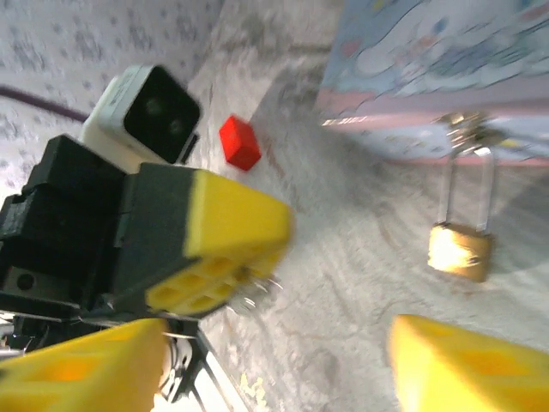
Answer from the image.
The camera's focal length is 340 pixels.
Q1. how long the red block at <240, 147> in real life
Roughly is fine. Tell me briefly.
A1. Roughly 7 centimeters.

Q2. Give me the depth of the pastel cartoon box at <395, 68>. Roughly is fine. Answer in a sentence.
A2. It's roughly 17 centimeters from the lens.

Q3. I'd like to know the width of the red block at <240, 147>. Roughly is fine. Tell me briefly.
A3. About 4 centimeters.

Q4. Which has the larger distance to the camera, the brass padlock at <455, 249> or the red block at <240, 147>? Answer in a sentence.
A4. The red block sits farther back.

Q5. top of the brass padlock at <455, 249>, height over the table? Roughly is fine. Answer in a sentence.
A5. It reaches 6 centimeters.

